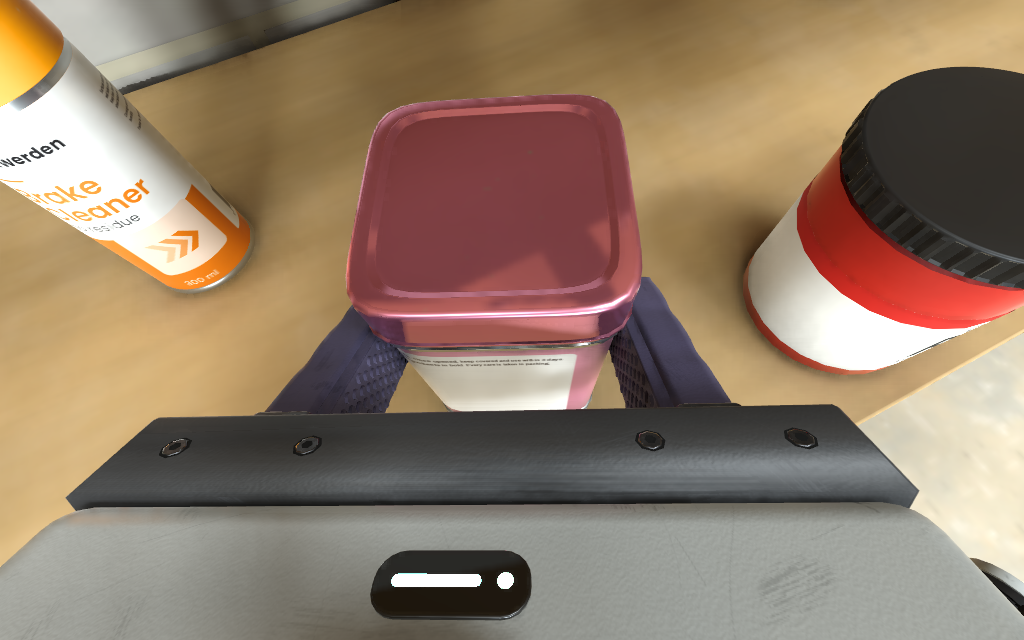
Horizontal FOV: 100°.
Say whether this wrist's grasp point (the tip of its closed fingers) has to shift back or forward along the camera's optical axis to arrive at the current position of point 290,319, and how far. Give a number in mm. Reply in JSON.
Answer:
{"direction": "forward", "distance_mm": 58}

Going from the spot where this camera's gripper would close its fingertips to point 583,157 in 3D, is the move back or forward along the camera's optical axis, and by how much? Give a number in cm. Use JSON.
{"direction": "back", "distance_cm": 8.4}

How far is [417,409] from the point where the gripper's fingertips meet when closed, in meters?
0.10

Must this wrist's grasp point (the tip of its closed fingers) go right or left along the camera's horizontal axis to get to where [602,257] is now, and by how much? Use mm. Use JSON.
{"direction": "right", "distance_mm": 23}

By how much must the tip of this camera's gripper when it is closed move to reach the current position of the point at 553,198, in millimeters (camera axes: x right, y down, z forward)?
(11, -8, -90)

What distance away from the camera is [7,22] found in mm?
157

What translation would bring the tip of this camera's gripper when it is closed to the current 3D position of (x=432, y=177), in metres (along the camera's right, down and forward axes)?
(-0.023, -0.016, -0.084)

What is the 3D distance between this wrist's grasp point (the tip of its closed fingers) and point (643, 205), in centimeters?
12.7

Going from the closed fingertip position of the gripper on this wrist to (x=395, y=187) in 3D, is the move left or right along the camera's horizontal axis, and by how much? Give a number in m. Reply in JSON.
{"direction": "left", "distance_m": 0.033}

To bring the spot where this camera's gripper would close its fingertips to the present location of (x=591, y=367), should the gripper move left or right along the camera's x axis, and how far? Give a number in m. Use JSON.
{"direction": "right", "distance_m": 0.027}

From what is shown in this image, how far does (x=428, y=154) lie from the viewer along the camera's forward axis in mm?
127

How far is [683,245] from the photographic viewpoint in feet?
0.89

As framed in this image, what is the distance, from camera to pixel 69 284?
0.943ft

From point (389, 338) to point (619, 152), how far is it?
0.270 feet

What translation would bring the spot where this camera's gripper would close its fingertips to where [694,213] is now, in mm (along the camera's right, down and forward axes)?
(118, -44, 73)

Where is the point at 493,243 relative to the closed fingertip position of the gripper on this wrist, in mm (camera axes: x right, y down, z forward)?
(-5, 5, -95)

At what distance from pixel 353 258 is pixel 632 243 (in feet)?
0.23

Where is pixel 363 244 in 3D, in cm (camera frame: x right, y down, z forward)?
(-3.9, -2.0, 11.3)

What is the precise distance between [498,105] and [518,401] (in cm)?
11.1

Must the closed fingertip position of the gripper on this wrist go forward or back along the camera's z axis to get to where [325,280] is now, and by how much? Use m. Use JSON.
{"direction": "forward", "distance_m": 0.069}
